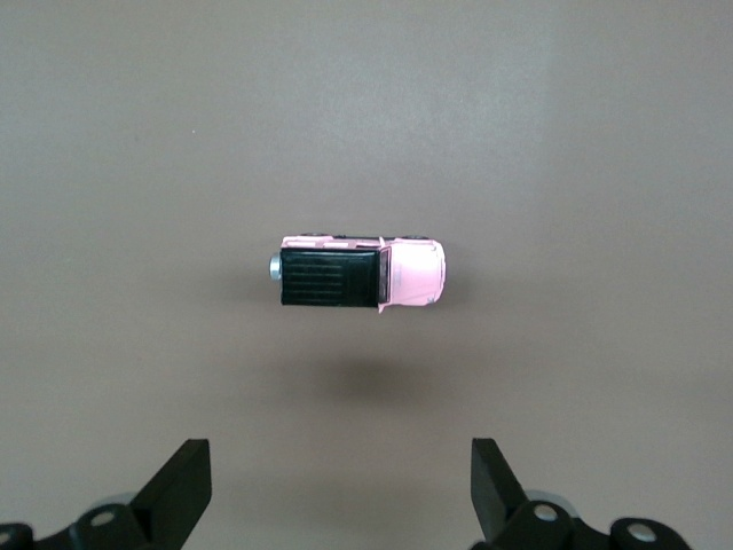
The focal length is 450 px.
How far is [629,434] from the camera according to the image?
1.257 feet

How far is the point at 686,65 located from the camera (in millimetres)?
325

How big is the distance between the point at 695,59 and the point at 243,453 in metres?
0.48

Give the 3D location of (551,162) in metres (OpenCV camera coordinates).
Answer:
(0.140, -0.091, 0.342)

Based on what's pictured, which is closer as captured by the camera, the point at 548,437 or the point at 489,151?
the point at 489,151

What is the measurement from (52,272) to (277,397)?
0.22 meters

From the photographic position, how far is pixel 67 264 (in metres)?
0.37

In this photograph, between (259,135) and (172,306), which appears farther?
(172,306)

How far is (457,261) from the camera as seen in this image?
36.0 cm

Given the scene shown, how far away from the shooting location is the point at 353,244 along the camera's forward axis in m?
0.33

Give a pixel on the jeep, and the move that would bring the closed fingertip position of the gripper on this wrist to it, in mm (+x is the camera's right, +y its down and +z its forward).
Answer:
(362,273), offset (5, -67, 151)

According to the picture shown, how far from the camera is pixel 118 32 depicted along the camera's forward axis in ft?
1.10

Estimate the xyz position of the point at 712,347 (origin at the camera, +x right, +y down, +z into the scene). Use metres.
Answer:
(0.285, 0.056, 0.366)

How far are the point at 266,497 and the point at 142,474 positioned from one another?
11.7 cm

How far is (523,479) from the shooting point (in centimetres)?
39.5

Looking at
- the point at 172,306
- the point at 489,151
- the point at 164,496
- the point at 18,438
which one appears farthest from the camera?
the point at 18,438

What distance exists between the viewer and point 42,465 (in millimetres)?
409

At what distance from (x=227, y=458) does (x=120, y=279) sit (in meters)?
0.18
